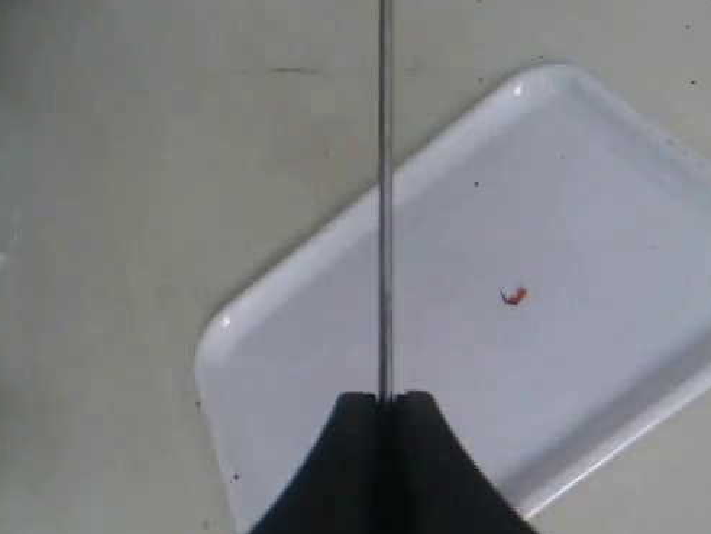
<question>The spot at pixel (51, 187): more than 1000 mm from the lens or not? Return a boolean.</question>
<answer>False</answer>
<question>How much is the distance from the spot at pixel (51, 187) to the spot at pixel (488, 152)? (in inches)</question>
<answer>16.1 in</answer>
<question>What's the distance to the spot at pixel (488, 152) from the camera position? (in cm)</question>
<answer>37.4 cm</answer>
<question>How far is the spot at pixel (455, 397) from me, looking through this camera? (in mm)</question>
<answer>314 mm</answer>
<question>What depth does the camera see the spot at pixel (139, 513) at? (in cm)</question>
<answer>38.3 cm</answer>
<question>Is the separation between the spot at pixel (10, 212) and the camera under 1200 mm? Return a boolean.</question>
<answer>True</answer>
